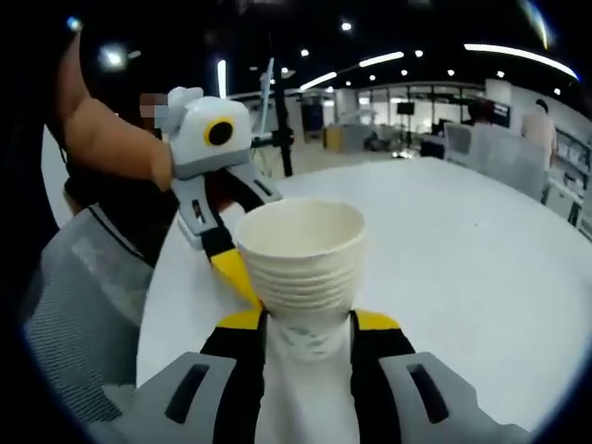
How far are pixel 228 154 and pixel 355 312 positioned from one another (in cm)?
16.2

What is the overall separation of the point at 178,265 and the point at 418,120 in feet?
19.33

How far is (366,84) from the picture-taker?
14.935ft

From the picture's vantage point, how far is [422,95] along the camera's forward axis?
3796mm

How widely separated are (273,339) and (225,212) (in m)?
0.34

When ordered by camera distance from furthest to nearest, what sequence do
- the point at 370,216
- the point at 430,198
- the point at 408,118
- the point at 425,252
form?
the point at 408,118 → the point at 430,198 → the point at 370,216 → the point at 425,252

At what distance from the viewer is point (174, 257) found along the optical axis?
0.29 m

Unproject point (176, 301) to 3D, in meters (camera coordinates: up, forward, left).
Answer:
(-0.100, 0.204, 0.171)

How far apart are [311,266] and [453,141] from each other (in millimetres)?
2173

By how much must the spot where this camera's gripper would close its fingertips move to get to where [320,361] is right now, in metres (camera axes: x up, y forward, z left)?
(-0.063, 0.013, -0.002)

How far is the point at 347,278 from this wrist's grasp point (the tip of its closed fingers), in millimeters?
54

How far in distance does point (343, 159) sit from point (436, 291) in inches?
175.81

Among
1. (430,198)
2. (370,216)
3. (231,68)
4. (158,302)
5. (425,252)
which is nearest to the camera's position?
(158,302)

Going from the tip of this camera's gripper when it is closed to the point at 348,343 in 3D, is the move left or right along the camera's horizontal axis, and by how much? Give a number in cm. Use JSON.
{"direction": "right", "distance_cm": 2.8}

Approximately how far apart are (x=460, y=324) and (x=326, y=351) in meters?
0.15

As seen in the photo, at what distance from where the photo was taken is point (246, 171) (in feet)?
0.61

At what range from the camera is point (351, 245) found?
0.259 feet

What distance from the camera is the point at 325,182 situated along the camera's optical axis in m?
0.55

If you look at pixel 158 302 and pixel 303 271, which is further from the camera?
pixel 158 302

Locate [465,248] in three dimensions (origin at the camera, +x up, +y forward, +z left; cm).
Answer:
(-3.8, 23.9, -26.1)

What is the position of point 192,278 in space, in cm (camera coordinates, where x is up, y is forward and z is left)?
(-7.7, 24.2, 16.2)

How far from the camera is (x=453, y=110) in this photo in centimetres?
336.8

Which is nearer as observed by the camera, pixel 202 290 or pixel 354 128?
pixel 202 290

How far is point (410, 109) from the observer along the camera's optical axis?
3380mm

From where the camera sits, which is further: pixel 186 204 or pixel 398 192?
pixel 398 192

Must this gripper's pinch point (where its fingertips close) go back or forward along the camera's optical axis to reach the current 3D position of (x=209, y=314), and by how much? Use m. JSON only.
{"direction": "forward", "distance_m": 0.063}

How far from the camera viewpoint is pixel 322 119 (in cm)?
535.1
